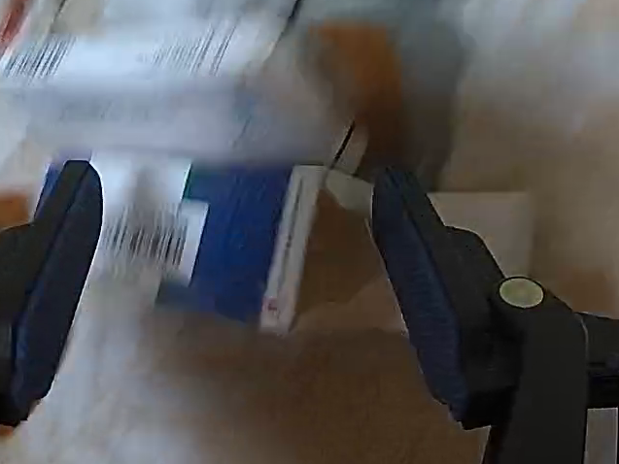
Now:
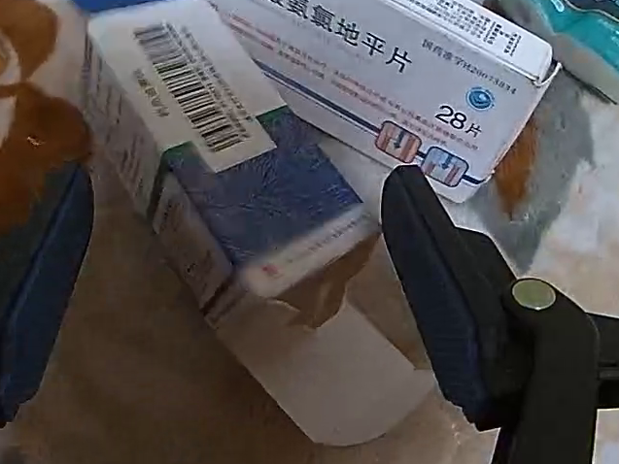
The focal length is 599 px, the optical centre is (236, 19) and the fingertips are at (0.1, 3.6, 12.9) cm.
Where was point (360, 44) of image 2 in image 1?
[144, 120]
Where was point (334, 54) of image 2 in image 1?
[143, 136]
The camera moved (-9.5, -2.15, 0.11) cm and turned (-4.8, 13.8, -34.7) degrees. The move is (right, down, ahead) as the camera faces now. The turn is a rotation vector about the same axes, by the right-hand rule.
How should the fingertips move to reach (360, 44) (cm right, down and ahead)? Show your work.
Match in image 1: (144, 120)
Lens distortion: small
Without the rotation = (144, 120) rotated by (4.8, -13.8, 34.7) degrees = (-33, -42)
Shift in x = -33 - 360 = -393 px
Pixels from centre = -33 - 236 = -269 px
Depth = (focal length * move right - pixels from centre * move ahead) / shift = (599 * (-9.5) - (-269) * 0.11) / (-393) = (-5690.5 - (-29.59)) / (-393) = -5660.91 / (-393) = 14.4 cm
Right of the camera = (x - centre x) * depth / focal length = (360 - 236) * 14.4 / 599 = 3.0 cm
Down from the camera = (y - centre y) * depth / focal length = (44 - 19) * 14.4 / 599 = 0.6 cm
Offset = (right, down, depth) - fingertips = (3.0, 0.6, 14.4) - (0.1, 3.6, 12.9) = (2.9, -3.0, 1.5) cm
Between the fingers? no
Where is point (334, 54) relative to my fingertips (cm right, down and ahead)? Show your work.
Match in image 1: (143, 136)
Lens distortion: small
Without the rotation = (143, 136) rotated by (4.8, -13.8, 34.7) degrees = (-44, -29)
Shift in x = -44 - 334 = -378 px
Pixels from centre = -44 - 236 = -280 px
Depth = (focal length * move right - pixels from centre * move ahead) / shift = (599 * (-9.5) - (-280) * 0.11) / (-378) = (-5690.5 - (-30.8)) / (-378) = -5659.7 / (-378) = 15.0 cm
Right of the camera = (x - centre x) * depth / focal length = (334 - 236) * 15.0 / 599 = 2.5 cm
Down from the camera = (y - centre y) * depth / focal length = (54 - 19) * 15.0 / 599 = 0.9 cm
Offset = (right, down, depth) - fingertips = (2.5, 0.9, 15.0) - (0.1, 3.6, 12.9) = (2.4, -2.7, 2.1) cm
Between the fingers? no
